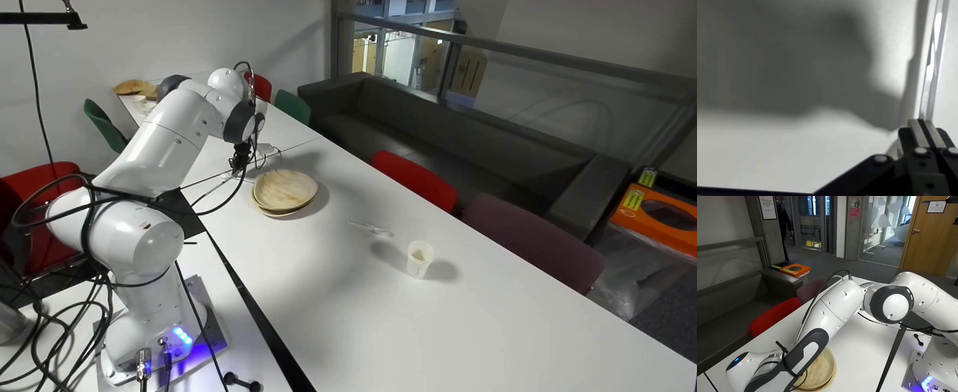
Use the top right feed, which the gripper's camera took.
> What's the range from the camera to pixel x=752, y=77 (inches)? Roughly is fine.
I'd say 5 in.
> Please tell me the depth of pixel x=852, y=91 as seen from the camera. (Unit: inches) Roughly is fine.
Depth: 6 in.
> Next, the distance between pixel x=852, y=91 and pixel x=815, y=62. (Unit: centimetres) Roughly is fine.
~3 cm
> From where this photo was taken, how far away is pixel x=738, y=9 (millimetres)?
115 mm.
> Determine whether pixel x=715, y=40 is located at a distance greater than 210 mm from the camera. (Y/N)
N
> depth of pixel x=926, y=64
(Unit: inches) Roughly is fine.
It's 6 in away.
